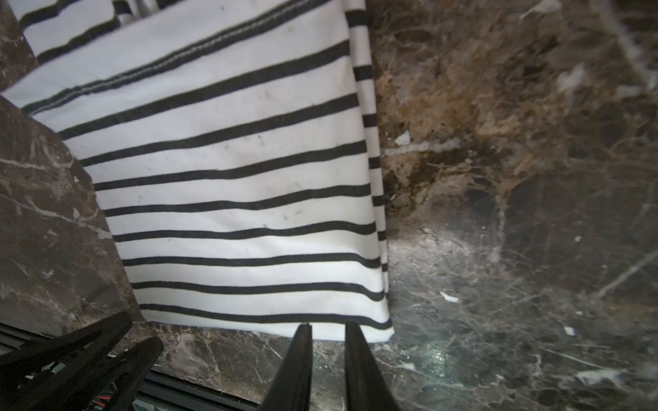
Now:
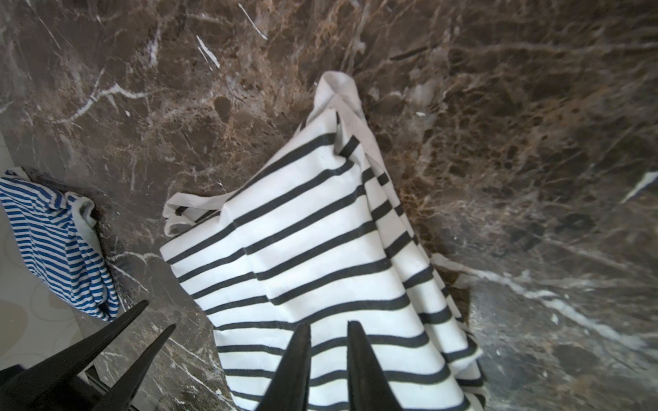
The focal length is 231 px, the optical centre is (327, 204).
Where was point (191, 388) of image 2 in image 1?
[50, 236]
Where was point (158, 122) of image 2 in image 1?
out of view
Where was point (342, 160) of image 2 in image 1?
out of view
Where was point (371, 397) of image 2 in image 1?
on the gripper
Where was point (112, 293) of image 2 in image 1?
out of view
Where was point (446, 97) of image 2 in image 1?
out of view
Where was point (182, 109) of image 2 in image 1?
out of view
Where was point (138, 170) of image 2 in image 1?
out of view
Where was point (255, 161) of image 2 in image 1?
out of view
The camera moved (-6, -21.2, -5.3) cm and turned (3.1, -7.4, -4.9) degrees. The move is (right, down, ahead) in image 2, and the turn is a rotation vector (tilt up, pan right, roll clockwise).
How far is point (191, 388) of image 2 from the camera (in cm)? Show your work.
Same point in image 1: (50, 236)
Lens distortion: small, but non-square pixels can throw off triangulation
Estimated depth ≈ 31.2 cm
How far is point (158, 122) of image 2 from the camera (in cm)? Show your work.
Same point in image 1: out of view, so can't triangulate
Estimated depth ≈ 20.0 cm
